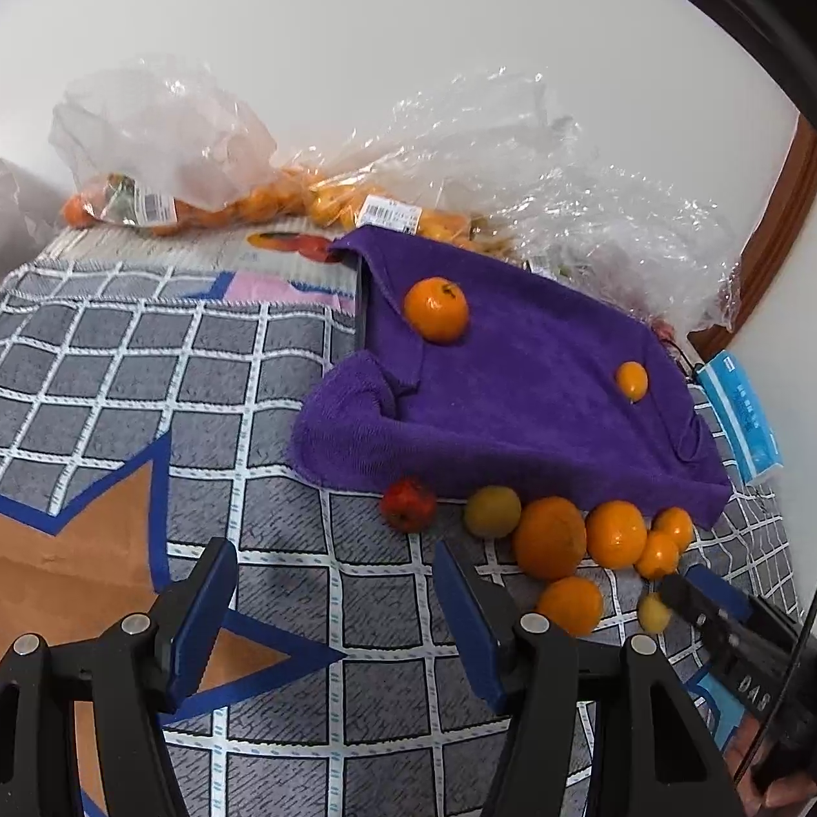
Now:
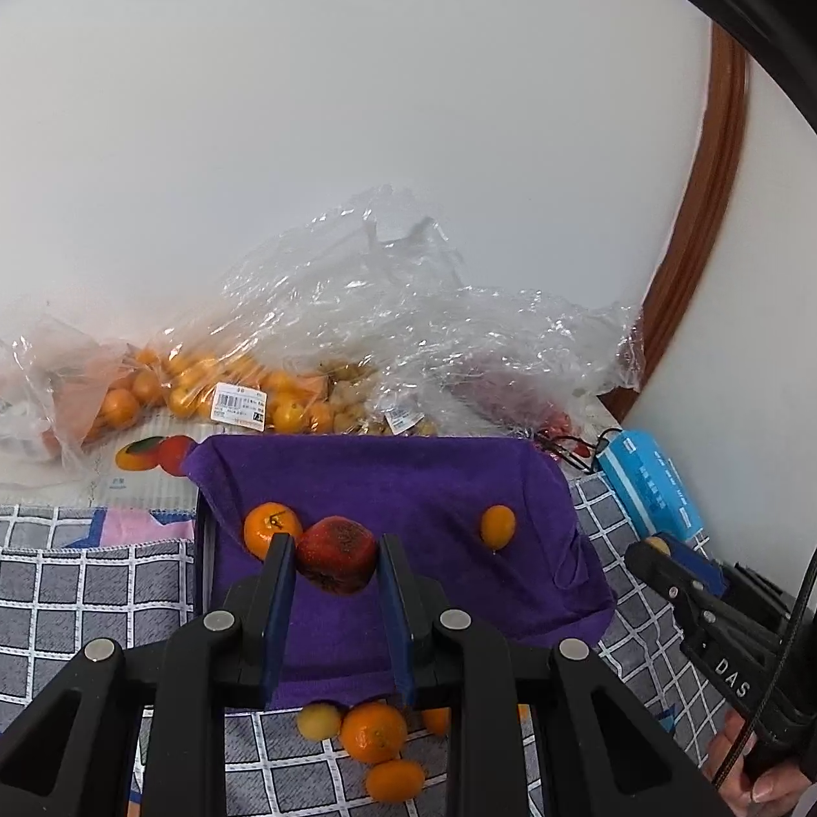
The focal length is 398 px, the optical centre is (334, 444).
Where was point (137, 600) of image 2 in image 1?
[267, 349]
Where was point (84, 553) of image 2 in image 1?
[201, 304]
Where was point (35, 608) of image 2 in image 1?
[121, 354]
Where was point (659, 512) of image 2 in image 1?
[753, 430]
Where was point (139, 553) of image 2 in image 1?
[273, 310]
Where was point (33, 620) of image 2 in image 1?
[113, 366]
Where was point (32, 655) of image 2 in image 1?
[100, 404]
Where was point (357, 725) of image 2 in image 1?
[544, 513]
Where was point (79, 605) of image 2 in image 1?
[185, 349]
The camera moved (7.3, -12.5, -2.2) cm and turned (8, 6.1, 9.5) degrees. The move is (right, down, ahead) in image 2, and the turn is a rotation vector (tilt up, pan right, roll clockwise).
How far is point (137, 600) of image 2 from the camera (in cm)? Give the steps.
Same point in image 1: (267, 349)
Lens distortion: too large to triangulate
Depth: about 24.2 cm
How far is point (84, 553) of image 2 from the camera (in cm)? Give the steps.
Same point in image 1: (201, 304)
Lens distortion: too large to triangulate
Depth: about 25.7 cm
